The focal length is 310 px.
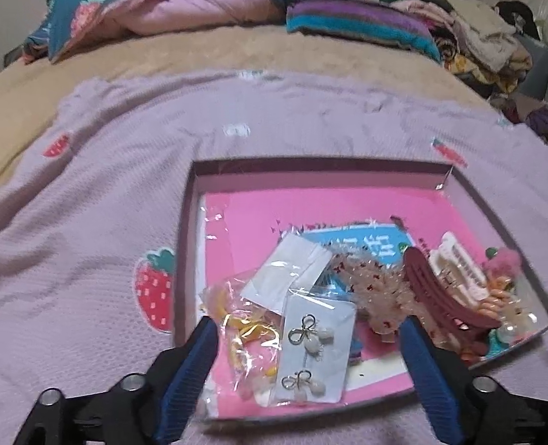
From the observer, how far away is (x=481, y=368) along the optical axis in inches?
7.15

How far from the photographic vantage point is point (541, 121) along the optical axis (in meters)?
1.058

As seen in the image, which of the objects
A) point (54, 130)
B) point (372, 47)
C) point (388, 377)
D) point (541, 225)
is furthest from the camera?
point (372, 47)

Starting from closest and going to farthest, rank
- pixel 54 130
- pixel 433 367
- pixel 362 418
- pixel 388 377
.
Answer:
1. pixel 433 367
2. pixel 362 418
3. pixel 388 377
4. pixel 54 130

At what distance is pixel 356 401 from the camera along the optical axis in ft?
0.560

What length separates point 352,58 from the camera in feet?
2.517

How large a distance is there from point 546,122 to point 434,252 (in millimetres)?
1543

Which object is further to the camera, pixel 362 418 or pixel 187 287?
pixel 187 287

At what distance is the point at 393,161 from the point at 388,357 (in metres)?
0.217

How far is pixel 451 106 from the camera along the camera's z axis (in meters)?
0.575

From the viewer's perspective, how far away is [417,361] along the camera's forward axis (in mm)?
87

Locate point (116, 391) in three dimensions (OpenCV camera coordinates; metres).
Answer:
(-0.044, 0.044, 0.066)

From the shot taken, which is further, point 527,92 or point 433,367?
point 527,92

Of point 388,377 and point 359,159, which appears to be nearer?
point 388,377

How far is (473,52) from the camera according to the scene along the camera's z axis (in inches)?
48.68

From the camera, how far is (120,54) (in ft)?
2.521

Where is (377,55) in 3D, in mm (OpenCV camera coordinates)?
(309, -536, 839)

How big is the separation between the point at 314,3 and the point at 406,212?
101.6 cm

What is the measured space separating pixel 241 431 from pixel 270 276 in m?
0.105

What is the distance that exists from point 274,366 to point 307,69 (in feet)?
2.091

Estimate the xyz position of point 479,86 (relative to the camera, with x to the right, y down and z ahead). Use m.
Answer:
(1.117, -0.799, 1.334)

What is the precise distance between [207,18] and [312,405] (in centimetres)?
120.2

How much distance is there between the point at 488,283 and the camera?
210 millimetres
